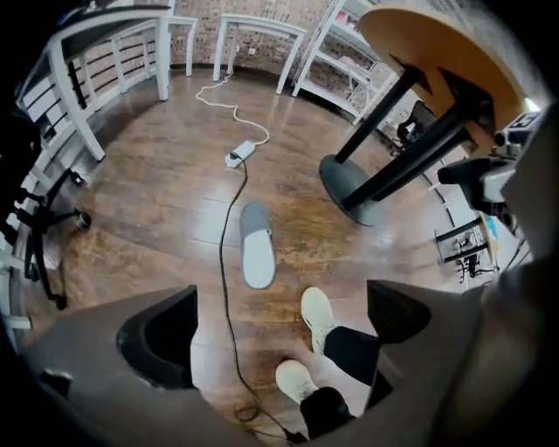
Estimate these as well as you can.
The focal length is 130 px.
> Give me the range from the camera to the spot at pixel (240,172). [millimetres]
It's roughly 690 millimetres from the lens.
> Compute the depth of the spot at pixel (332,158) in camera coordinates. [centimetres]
The camera is 104.4 centimetres from the spot at pixel (332,158).
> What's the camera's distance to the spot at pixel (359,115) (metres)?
Looks like 1.743 metres.
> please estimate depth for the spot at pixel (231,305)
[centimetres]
Its depth is about 45.5 centimetres.
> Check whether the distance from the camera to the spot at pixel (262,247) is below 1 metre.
yes
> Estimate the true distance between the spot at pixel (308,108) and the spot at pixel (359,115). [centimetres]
I'd say 110.1 centimetres.
